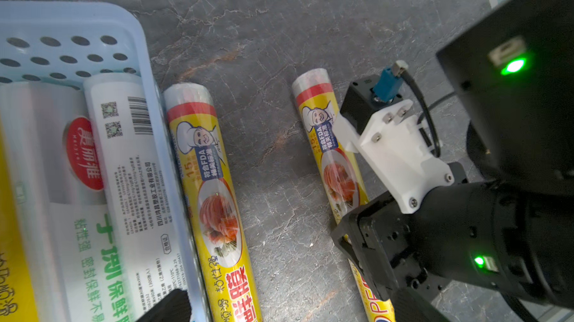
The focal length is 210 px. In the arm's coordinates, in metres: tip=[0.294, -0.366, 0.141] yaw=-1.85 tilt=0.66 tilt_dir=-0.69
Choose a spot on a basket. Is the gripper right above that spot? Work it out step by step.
Basket: pixel (51, 42)
Where the gripper would land: (250, 251)
Error right in the picture: about -0.132 m
Error up in the picture: about 0.133 m
Picture right, in the arm's axes = (cos(yaw), sin(yaw)) = (cos(-1.85), sin(-1.85)) = (-0.276, -0.961)
Picture up, in the arm's axes = (-sin(yaw), cos(yaw)) = (0.961, -0.276)
Move = error right * picture right + error up * picture up = -0.132 * (-0.276, -0.961) + 0.133 * (0.961, -0.276) = (0.164, 0.090) m
New position = tip + move = (0.294, -0.366) + (0.164, 0.090) = (0.458, -0.276) m
Distance to move = sqrt(0.164^2 + 0.090^2) = 0.187 m
Lined up (within 0.02 m)? 0.187 >= 0.02, so no
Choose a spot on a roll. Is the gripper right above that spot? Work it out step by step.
Roll: pixel (191, 112)
Where the gripper would land: (250, 251)
Error right in the picture: about -0.057 m
Error up in the picture: about 0.114 m
Picture right, in the arm's axes = (cos(yaw), sin(yaw)) = (cos(-1.85), sin(-1.85)) = (-0.276, -0.961)
Picture up, in the arm's axes = (-sin(yaw), cos(yaw)) = (0.961, -0.276)
Move = error right * picture right + error up * picture up = -0.057 * (-0.276, -0.961) + 0.114 * (0.961, -0.276) = (0.125, 0.023) m
New position = tip + move = (0.294, -0.366) + (0.125, 0.023) = (0.419, -0.343) m
Distance to move = sqrt(0.125^2 + 0.023^2) = 0.127 m
Lined up (within 0.02 m)? 0.127 >= 0.02, so no
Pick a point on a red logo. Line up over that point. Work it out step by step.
Red logo: pixel (78, 138)
Where the gripper would land: (250, 251)
Error right in the picture: about -0.129 m
Error up in the picture: about 0.086 m
Picture right, in the arm's axes = (cos(yaw), sin(yaw)) = (cos(-1.85), sin(-1.85)) = (-0.276, -0.961)
Picture up, in the arm's axes = (-sin(yaw), cos(yaw)) = (0.961, -0.276)
Move = error right * picture right + error up * picture up = -0.129 * (-0.276, -0.961) + 0.086 * (0.961, -0.276) = (0.118, 0.100) m
New position = tip + move = (0.294, -0.366) + (0.118, 0.100) = (0.412, -0.266) m
Distance to move = sqrt(0.118^2 + 0.100^2) = 0.155 m
Lined up already (within 0.02 m)? 0.155 >= 0.02, so no
